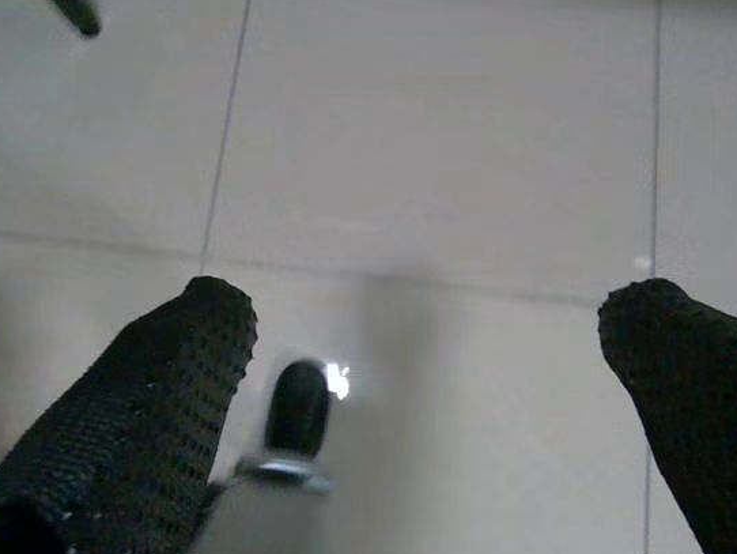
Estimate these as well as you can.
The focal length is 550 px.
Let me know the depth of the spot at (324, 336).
About 65.5 cm.
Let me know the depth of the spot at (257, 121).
About 68.5 cm.
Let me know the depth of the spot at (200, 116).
About 68.9 cm.
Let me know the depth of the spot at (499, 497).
About 63.7 cm.
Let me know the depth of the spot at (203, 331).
About 8.3 cm.
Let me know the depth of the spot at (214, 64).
About 69.7 cm.
